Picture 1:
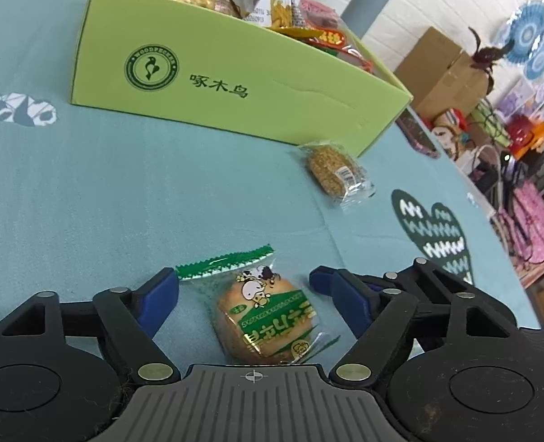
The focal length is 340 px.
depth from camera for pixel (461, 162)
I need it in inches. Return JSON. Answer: {"value_in": 30.1}
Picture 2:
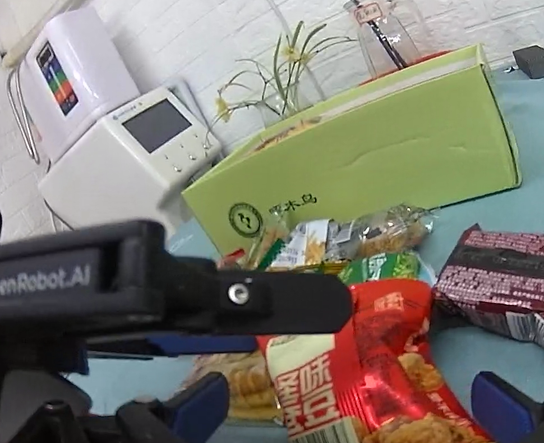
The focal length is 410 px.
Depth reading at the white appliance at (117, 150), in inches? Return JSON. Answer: {"value_in": 32.8}
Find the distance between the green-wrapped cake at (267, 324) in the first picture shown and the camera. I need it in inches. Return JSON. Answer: {"value_in": 5.7}
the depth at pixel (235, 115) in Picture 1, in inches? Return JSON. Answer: {"value_in": 9.8}
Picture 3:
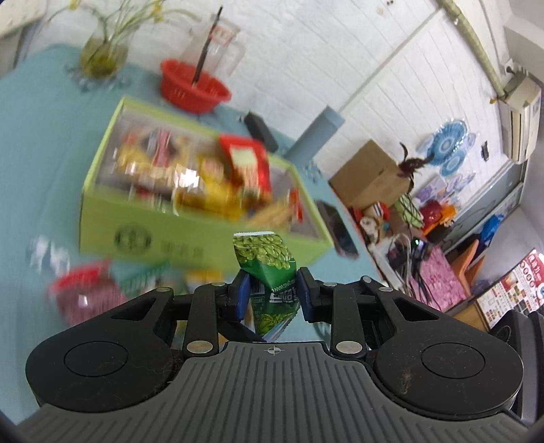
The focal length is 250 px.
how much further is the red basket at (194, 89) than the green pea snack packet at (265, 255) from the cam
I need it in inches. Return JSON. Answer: {"value_in": 12.3}
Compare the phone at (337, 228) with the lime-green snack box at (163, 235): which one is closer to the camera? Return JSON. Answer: {"value": "lime-green snack box"}
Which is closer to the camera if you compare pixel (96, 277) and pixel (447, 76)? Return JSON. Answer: {"value": "pixel (96, 277)"}
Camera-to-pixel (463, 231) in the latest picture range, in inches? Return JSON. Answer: {"value_in": 92.7}
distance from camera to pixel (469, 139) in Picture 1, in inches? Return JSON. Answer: {"value_in": 32.8}
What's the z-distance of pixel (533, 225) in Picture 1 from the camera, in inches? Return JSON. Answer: {"value_in": 44.2}
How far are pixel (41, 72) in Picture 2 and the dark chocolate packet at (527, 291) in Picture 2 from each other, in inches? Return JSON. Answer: {"value_in": 41.3}
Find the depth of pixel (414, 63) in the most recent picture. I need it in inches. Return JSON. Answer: {"value_in": 26.9}
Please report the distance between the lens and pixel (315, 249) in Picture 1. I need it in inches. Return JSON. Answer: {"value_in": 9.2}
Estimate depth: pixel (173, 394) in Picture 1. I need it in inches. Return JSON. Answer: {"value_in": 2.2}
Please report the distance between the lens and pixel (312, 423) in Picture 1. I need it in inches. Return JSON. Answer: {"value_in": 2.0}
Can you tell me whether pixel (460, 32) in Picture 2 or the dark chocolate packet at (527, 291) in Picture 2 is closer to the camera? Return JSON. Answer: {"value": "dark chocolate packet at (527, 291) in Picture 2"}
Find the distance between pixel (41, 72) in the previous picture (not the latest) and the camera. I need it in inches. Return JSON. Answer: {"value_in": 33.5}
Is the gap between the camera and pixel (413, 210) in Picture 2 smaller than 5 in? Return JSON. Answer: {"value": false}
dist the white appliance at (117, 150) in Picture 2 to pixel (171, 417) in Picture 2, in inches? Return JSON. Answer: {"value_in": 32.4}
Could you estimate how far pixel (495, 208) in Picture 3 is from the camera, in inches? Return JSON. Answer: {"value_in": 85.1}
